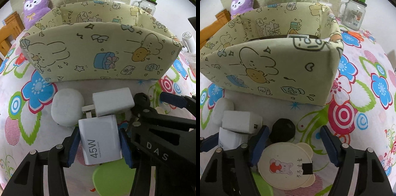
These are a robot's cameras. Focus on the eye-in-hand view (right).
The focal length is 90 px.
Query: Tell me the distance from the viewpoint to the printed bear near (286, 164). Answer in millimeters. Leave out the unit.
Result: 96
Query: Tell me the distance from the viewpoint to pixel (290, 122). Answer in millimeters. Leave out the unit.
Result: 122
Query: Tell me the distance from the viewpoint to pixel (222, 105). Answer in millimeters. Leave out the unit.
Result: 118
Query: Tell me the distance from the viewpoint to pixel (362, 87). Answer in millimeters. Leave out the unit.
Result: 143
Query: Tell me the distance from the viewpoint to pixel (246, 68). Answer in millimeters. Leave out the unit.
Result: 66
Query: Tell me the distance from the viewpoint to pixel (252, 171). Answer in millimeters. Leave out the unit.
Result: 94
